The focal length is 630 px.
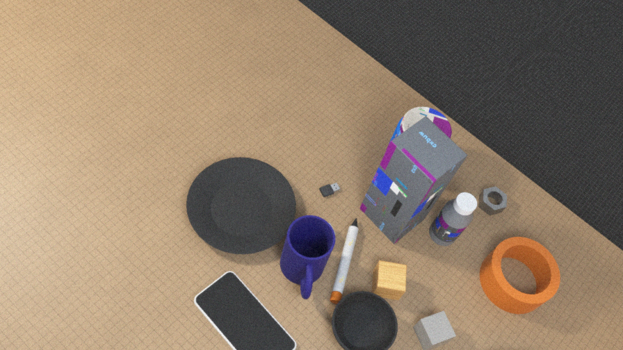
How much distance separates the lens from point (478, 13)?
222.2cm

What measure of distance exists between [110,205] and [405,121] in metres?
0.46

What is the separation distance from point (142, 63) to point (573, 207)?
136.4 cm

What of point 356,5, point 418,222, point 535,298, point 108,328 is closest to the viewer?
point 108,328

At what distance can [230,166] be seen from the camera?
96.5 centimetres

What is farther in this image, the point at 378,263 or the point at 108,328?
the point at 378,263

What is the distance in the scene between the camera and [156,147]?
3.214ft

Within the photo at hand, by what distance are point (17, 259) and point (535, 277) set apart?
0.75m

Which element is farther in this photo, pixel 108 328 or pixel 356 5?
pixel 356 5

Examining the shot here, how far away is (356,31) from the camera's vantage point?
2.09 metres

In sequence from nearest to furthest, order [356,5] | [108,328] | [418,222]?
[108,328] → [418,222] → [356,5]

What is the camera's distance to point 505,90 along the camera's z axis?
205.9cm

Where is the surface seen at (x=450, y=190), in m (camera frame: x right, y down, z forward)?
(0.226, 0.025, 1.018)

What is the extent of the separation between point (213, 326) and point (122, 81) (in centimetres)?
44.0

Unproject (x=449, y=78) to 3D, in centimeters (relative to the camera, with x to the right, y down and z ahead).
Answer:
(45.0, -31.4, 204.9)

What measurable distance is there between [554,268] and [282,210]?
1.337 ft

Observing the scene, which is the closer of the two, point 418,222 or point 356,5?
point 418,222

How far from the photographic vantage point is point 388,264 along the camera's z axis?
892 mm

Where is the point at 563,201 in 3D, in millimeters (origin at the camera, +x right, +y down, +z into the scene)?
(750, 78, 1872)

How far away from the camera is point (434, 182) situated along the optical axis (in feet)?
2.62

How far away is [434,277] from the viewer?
36.90 inches

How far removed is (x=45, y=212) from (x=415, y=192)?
0.52 m

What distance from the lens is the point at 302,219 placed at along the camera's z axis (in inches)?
33.53
